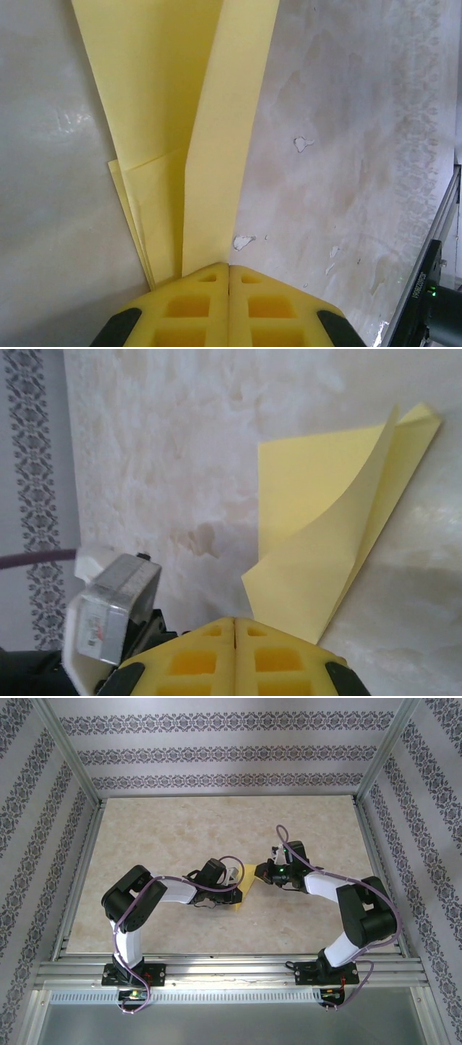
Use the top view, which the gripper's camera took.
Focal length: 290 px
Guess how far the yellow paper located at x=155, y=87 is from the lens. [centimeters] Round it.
7 centimeters
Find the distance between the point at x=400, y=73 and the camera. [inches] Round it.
9 inches
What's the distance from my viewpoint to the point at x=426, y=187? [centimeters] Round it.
33 centimeters
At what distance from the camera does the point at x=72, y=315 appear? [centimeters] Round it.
6 centimeters
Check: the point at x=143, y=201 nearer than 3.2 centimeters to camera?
no
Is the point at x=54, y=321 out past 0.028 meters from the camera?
yes
